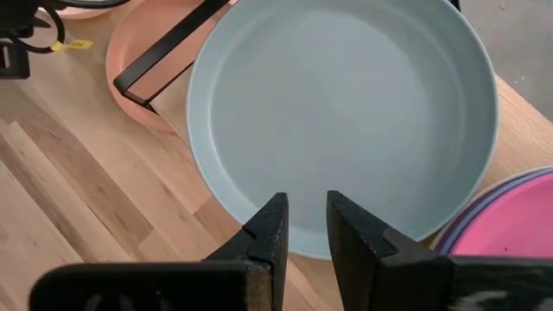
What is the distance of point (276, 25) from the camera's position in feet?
0.666

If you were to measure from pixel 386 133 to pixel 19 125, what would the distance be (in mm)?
441

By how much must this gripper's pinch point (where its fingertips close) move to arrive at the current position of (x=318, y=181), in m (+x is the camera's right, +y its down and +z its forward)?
(0.015, -0.001, 0.084)

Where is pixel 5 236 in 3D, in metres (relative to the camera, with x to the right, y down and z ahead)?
(-0.336, 0.098, 0.339)

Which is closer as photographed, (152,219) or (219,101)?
(219,101)

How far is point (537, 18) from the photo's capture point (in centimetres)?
126.9

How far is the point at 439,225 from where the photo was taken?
0.504 ft

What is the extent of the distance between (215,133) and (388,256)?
15.9 cm

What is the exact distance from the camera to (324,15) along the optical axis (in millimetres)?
209

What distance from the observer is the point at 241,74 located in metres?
0.203

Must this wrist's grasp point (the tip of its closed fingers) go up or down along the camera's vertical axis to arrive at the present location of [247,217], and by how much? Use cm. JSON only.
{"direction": "down", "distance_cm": 2.1}

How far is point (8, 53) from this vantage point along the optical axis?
10.65 inches

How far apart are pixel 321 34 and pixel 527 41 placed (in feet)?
5.135

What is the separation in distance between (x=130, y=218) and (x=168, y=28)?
0.822 feet

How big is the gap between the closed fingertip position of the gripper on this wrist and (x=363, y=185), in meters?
0.093

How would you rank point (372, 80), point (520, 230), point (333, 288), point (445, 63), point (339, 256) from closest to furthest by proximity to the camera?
point (339, 256), point (520, 230), point (445, 63), point (372, 80), point (333, 288)

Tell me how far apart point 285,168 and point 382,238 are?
130 millimetres

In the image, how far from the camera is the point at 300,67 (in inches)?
8.07

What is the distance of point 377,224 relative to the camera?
0.251 feet

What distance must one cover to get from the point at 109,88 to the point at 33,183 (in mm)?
150

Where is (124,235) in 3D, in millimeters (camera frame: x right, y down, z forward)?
(-190, 96, 337)

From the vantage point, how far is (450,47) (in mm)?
176

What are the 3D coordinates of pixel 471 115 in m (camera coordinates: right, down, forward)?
(0.115, -0.025, 0.168)

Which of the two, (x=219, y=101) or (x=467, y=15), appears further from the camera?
(x=467, y=15)

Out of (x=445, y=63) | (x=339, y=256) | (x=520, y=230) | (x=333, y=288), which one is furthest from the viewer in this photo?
(x=333, y=288)

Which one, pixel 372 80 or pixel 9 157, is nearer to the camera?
pixel 372 80

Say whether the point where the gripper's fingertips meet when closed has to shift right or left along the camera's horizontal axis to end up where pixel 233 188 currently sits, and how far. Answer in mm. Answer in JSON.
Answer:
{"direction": "left", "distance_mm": 44}
